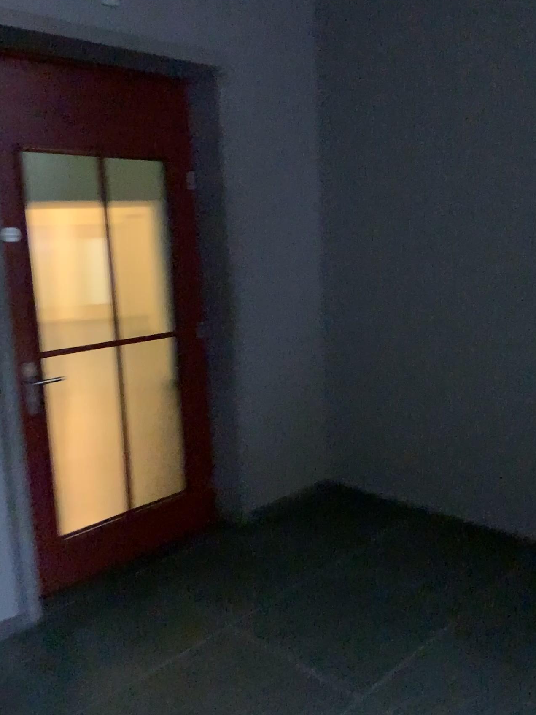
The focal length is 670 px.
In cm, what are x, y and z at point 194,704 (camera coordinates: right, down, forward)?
(-25, 118, 231)

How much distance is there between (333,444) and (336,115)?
1.92m

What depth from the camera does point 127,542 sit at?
341 centimetres

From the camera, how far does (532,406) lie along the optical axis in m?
3.14

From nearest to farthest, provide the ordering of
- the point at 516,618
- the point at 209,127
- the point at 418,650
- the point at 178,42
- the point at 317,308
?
the point at 418,650
the point at 516,618
the point at 178,42
the point at 209,127
the point at 317,308

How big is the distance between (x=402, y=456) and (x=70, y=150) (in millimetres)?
2317

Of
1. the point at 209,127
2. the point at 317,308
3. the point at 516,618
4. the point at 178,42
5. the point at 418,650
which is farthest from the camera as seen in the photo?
the point at 317,308

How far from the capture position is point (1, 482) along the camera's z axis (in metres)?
2.71

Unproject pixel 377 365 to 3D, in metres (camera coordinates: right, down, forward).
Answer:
(0.62, 0.04, 3.77)

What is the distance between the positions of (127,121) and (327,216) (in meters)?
1.26

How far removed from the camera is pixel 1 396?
2693mm

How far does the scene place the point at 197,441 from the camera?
3.64 metres

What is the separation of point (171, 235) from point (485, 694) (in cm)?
246

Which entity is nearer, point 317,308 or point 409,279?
point 409,279

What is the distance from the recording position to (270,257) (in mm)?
3762

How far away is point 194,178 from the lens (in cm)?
344

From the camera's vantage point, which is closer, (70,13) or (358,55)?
(70,13)

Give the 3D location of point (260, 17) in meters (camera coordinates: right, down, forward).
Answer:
(-0.04, -1.79, 3.52)

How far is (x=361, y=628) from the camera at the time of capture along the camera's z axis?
8.92ft

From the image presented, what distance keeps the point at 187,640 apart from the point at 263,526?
1093 millimetres

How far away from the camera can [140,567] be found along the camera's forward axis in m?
3.30

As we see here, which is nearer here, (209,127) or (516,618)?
(516,618)

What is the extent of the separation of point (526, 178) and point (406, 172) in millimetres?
646
